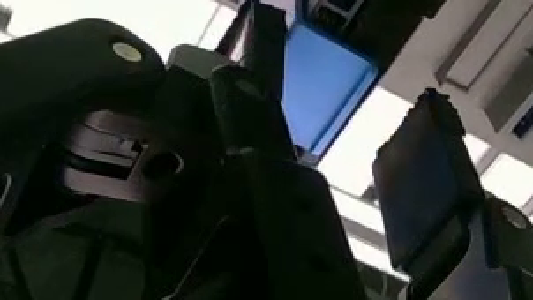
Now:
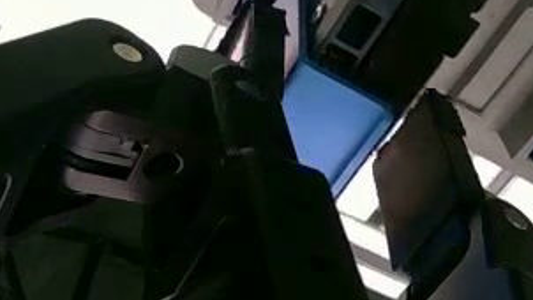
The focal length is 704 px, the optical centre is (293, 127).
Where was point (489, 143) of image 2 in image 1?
[476, 120]
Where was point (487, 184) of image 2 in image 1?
[479, 167]
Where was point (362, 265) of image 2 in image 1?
[357, 240]
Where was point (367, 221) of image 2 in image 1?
[361, 197]
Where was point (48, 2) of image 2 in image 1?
out of view
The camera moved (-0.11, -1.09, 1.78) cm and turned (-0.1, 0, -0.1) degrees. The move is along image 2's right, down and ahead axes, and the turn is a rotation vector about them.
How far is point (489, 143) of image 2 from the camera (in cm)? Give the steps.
Same point in image 1: (476, 120)
Lens distortion: small
Corrected for the turn = (476, 120) rotated by (0.1, 0, 0.1) degrees = (476, 119)
Parallax in y = 119 - 143 = -24 px
Pixels from centre = 119 - 127 = -8 px
Depth = (focal length * move down - pixels from centre * move ahead) / parallax = (704 * (-1.09) - (-8) * 1.78) / (-24) = (-767.36 - (-14.24)) / (-24) = -753.12 / (-24) = 31.4 cm
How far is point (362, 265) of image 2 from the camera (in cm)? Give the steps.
Same point in image 1: (357, 240)
Lens distortion: small
Corrected for the turn = (357, 240) rotated by (0.1, 0, 0.1) degrees = (357, 239)
Parallax in y = 239 - 265 = -26 px
Pixels from centre = 239 - 127 = 112 px
Depth = (focal length * move down - pixels from centre * move ahead) / parallax = (704 * (-1.09) - 112 * 1.78) / (-26) = (-767.36 - 199.36) / (-26) = -966.72 / (-26) = 37.2 cm
